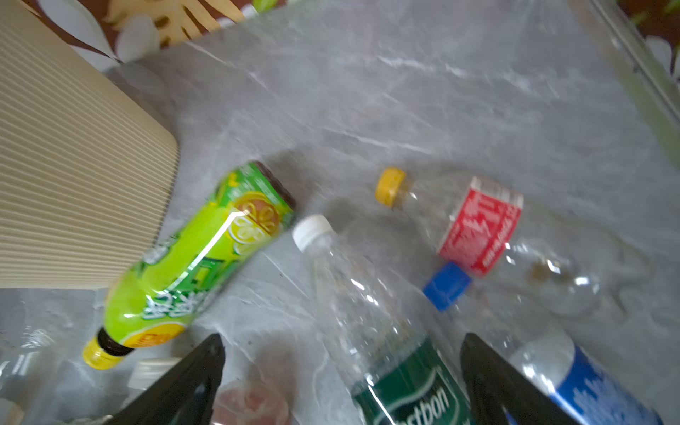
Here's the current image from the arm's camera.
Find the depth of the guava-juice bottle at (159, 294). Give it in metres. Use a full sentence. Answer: In camera coordinates, the guava-juice bottle at (159, 294) has a depth of 0.183 metres.
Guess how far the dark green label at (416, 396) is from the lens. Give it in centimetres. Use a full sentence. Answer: The camera sees the dark green label at (416, 396) at a depth of 12.6 centimetres.
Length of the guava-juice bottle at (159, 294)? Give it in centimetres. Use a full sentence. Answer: In real life, the guava-juice bottle at (159, 294) is about 21.0 centimetres long.
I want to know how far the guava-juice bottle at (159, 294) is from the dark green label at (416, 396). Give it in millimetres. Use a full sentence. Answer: The real-world distance between the guava-juice bottle at (159, 294) and the dark green label at (416, 396) is approximately 190 millimetres.
